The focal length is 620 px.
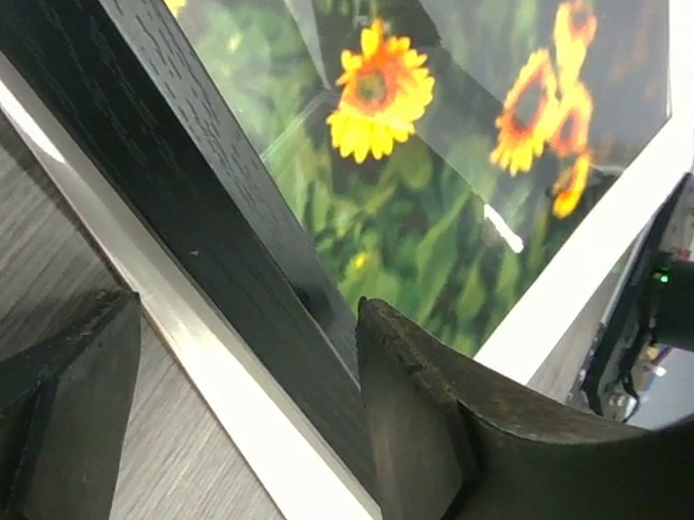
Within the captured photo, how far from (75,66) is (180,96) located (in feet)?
0.063

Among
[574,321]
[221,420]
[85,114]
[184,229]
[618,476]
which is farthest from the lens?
[574,321]

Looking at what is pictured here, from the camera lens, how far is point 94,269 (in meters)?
0.136

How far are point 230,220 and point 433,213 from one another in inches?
4.61

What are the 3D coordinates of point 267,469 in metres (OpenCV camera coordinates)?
(-0.026, 0.066, 0.198)

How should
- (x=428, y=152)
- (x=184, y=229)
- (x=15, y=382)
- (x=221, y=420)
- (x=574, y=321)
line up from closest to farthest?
(x=15, y=382) < (x=184, y=229) < (x=221, y=420) < (x=428, y=152) < (x=574, y=321)

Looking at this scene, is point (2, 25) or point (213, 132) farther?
point (213, 132)

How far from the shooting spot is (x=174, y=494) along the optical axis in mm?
169

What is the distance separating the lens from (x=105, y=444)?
0.113 m

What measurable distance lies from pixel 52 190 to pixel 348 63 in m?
0.098

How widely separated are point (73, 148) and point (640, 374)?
1.488ft

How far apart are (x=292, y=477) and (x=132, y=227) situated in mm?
110

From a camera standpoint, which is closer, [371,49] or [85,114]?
[85,114]

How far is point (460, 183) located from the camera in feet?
0.814

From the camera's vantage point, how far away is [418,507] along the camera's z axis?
0.313 ft

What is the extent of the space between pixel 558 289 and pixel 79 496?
28.4cm

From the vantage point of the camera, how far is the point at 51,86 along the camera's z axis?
10.6cm

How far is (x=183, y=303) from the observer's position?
0.520 feet

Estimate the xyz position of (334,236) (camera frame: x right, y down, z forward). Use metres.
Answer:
(-0.005, -0.008, 0.195)

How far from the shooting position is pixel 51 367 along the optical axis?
90 mm

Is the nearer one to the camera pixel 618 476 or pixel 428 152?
pixel 618 476

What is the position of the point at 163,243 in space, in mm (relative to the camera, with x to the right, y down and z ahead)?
(-43, -4, 141)

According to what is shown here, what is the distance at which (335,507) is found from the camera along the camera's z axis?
0.233 m
